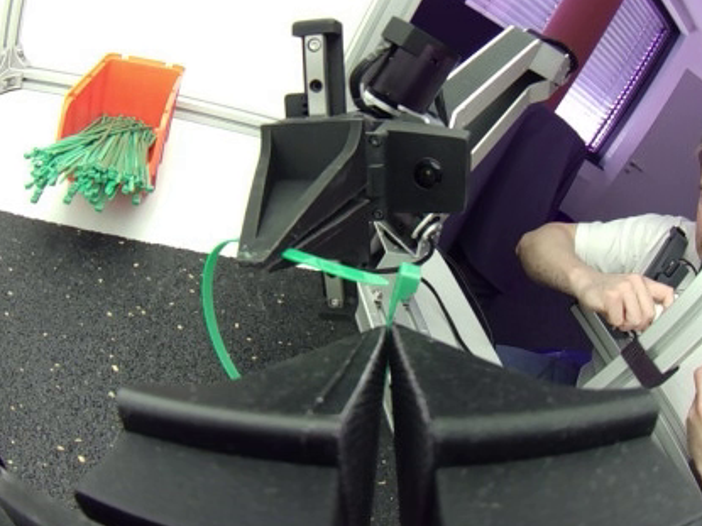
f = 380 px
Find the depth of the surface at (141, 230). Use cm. Approximately 41.6 centimeters.
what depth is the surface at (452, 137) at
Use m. The surface at (452, 137) sits about 0.186 meters away.
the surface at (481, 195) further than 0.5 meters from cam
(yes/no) Yes
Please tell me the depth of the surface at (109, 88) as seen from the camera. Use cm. It's roughly 48.6 centimeters from the lens.
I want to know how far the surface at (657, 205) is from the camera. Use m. Approximately 2.618 meters.
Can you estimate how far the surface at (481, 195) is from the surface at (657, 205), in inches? About 113.5 inches apart.
